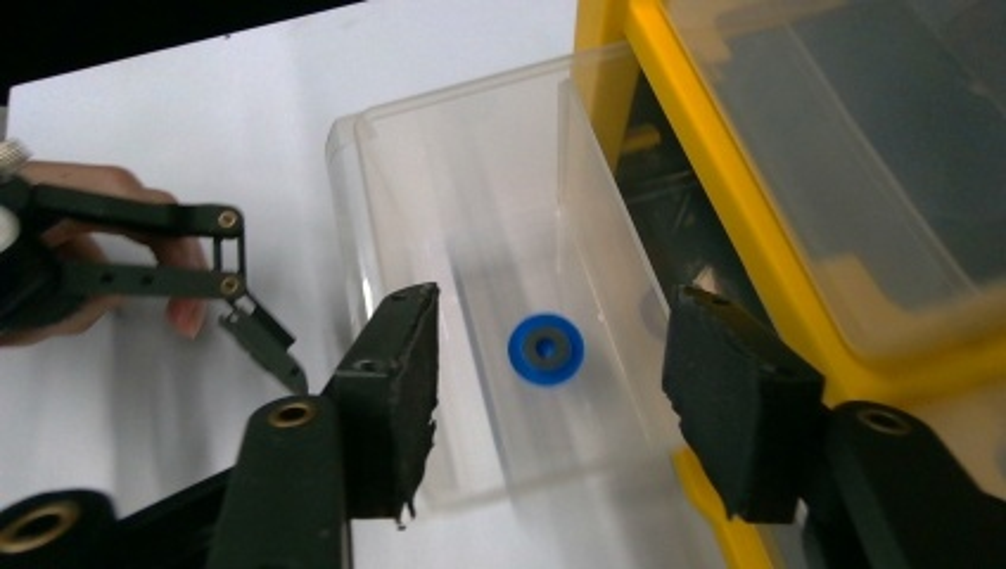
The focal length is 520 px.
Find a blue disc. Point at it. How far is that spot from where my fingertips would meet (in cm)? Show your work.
Where the fingertips would meet: pixel (542, 314), depth ≈ 11.2 cm
Blue disc: pixel (546, 340), depth ≈ 20.5 cm
Forward = object depth - fingertip depth = 20.5 - 11.2 = 9.3 cm
Right of the fingertips ≈ 0.9 cm
Down from the fingertips ≈ 1.6 cm
Distance = √(forward² + right² + down²) = √(9.3² + 0.9² + 1.6²) = 9.5 cm
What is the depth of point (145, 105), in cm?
30.2
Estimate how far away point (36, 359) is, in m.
0.250
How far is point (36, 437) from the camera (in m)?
0.236
